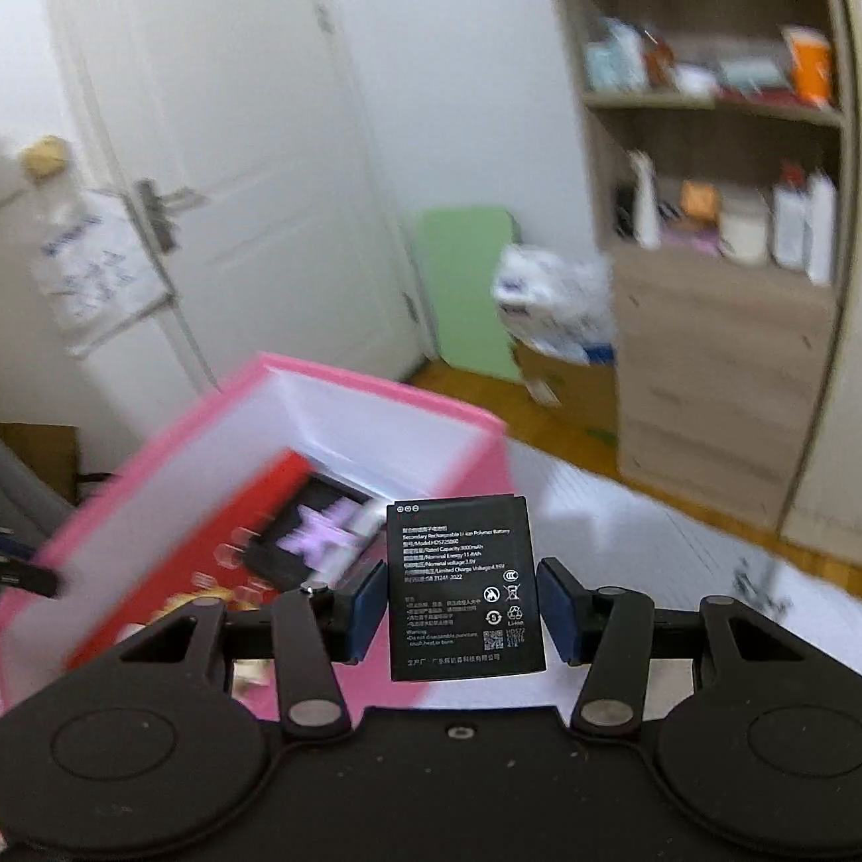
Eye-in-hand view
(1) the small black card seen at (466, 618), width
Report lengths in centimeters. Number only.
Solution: 3.6
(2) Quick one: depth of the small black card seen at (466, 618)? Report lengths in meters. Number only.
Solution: 0.116
